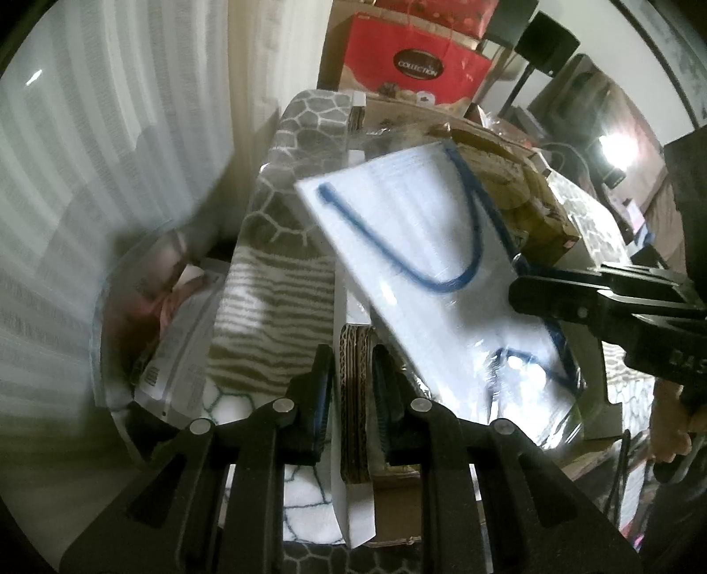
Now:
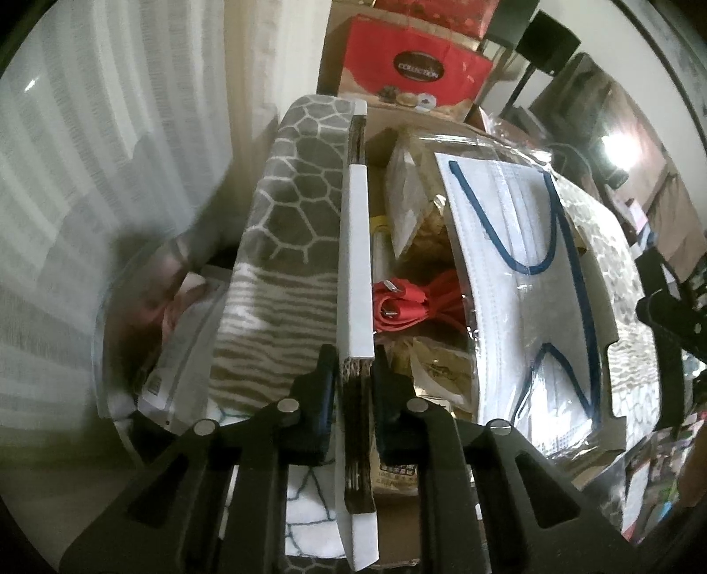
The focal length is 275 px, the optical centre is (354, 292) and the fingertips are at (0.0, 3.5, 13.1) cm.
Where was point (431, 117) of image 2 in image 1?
[430, 110]
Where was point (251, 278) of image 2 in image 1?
[251, 260]
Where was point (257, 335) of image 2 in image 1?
[256, 315]
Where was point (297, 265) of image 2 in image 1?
[296, 249]
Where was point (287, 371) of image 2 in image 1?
[286, 350]
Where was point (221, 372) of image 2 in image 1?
[219, 351]
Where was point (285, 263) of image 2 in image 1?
[284, 247]
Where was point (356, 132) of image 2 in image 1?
[355, 122]
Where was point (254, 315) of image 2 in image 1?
[253, 295]
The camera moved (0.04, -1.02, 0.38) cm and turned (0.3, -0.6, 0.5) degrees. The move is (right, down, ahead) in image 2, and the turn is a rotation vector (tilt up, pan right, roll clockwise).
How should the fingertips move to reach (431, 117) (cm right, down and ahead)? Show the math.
Same point in image 1: (430, 110)
Lens distortion: too large to triangulate
Depth by eye: about 17.2 cm
Right of the camera: about 5.9 cm
Down from the camera: about -13.4 cm
Offset = (right, down, depth) - fingertips = (5.9, -13.4, 17.2) - (0.0, 3.5, 13.1) = (5.9, -16.9, 4.1) cm
Between the fingers? no
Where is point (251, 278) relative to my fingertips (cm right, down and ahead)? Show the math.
Same point in image 1: (251, 260)
Lens distortion: small
Without the rotation = (251, 260) rotated by (-0.3, 0.6, -0.5) degrees = (254, 262)
Disparity in y = 262 - 278 = -16 px
Pixels from centre = 262 - 292 = -30 px
Depth = (focal length * move down - pixels from centre * move ahead) / disparity = (275 * (-1.02) - (-30) * 0.38) / (-16) = (-280.5 - (-11.4)) / (-16) = -269.1 / (-16) = 16.8 cm
Right of the camera: about -6.6 cm
Down from the camera: about -0.9 cm
Offset = (right, down, depth) - fingertips = (-6.6, -0.9, 16.8) - (0.0, 3.5, 13.1) = (-6.6, -4.4, 3.7) cm
Between the fingers? no
